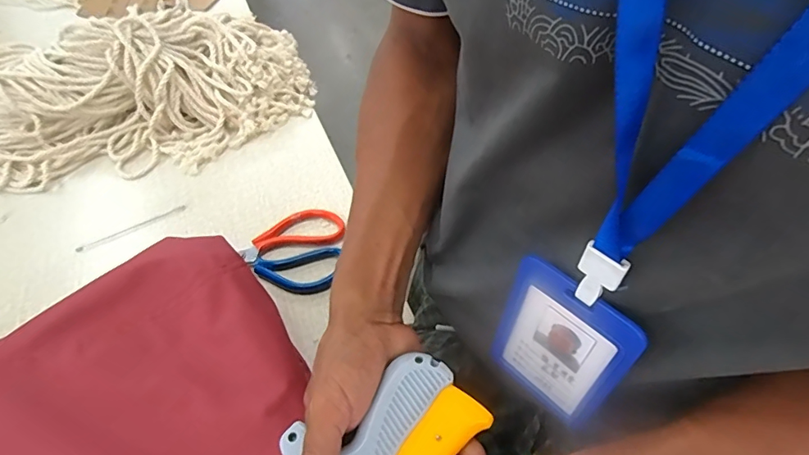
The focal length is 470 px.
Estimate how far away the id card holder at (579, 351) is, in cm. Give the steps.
Opposite edges: (519, 264), (642, 354)
Physical size ~ 8.7 cm
Apparent size = sqrt((642 - 519)**2 + (354 - 264)**2) = 152 px
Distance from the camera = focal length * physical size / apparent size = 470 * 8.7 / 152 = 26.9 cm
